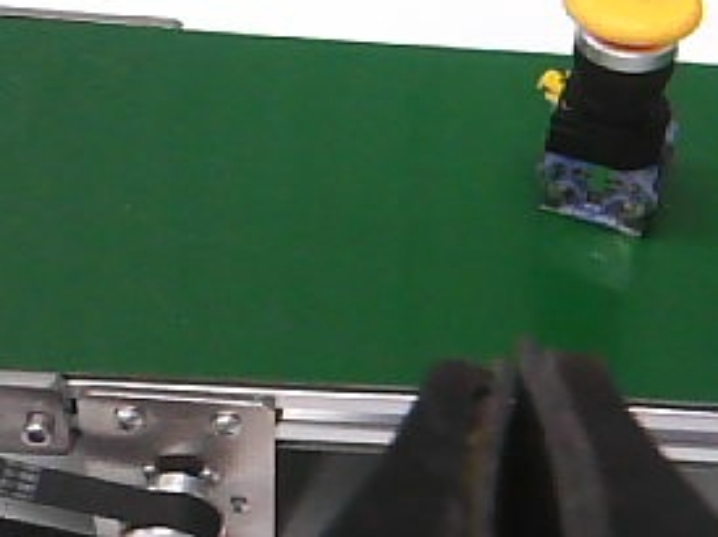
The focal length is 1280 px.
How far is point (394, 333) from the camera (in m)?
0.343
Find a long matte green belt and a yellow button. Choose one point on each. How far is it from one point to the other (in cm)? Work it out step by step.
Long matte green belt: at (93, 197), depth ≈ 37.2 cm
Yellow button: at (627, 1), depth ≈ 33.9 cm
Gap across the image ≈ 16.0 cm
Depth gap = 37.2 − 33.9 = 3.3 cm
Straight-line distance = √(gap across the image² + depth gap²) = √(16.0² + 3.3²) = 16.3 cm
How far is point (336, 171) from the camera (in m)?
0.389
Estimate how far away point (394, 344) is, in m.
0.341
